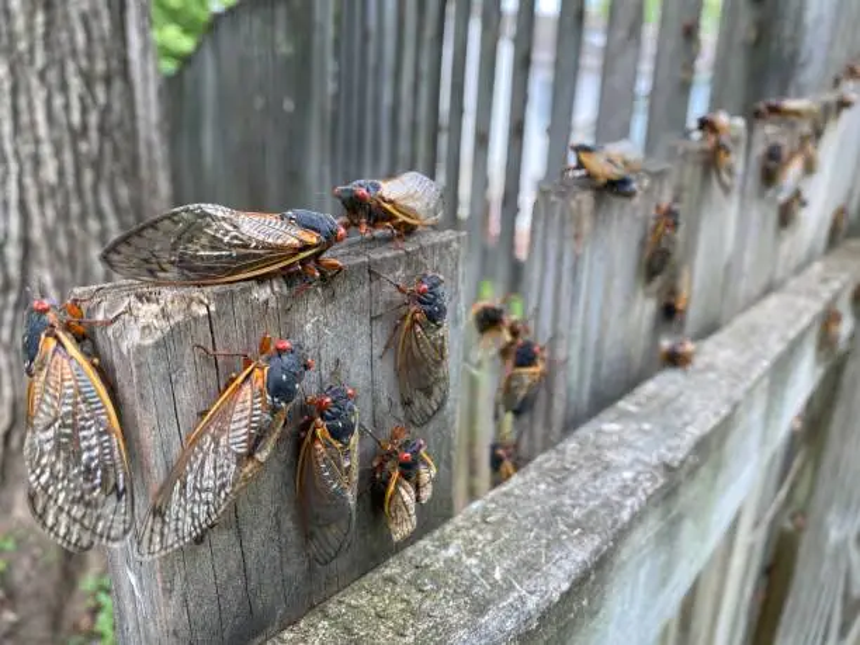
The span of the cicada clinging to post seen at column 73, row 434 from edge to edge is 1.3 cm.
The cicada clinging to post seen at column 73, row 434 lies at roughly 16.4 cm from the camera.
